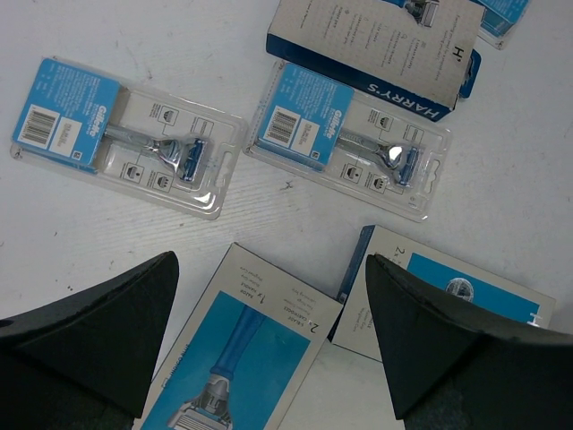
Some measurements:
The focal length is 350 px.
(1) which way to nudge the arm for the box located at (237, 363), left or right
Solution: left
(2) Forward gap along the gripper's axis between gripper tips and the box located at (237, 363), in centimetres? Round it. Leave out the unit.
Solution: 1
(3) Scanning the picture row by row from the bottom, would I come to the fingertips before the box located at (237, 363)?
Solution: no
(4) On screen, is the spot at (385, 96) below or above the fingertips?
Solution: above
